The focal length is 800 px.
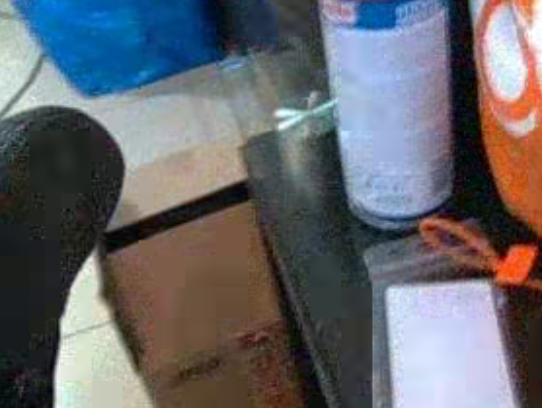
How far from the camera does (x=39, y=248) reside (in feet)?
0.27

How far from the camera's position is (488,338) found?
0.37 meters

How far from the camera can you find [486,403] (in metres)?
0.35

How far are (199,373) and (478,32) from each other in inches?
22.19

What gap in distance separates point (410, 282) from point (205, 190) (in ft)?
1.75

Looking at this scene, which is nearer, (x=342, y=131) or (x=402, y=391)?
(x=402, y=391)

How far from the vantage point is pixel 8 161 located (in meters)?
0.08

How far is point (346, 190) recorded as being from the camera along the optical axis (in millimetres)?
470

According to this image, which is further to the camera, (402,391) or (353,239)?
(353,239)

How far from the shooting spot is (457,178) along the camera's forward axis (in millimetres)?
444

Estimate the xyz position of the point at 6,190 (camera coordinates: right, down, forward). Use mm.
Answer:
(-26, -1, 77)

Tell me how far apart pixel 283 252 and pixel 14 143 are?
0.39 metres

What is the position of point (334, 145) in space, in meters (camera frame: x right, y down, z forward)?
(0.039, -0.037, 0.495)

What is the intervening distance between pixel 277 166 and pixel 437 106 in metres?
0.14

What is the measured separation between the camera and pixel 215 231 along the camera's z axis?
872 mm

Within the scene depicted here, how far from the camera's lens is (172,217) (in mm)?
902

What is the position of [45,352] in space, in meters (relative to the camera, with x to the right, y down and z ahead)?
(-0.022, 0.015, 0.081)

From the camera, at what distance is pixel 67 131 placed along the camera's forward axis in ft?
0.30

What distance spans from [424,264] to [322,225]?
0.238 ft

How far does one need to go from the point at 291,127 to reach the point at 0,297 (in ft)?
1.49
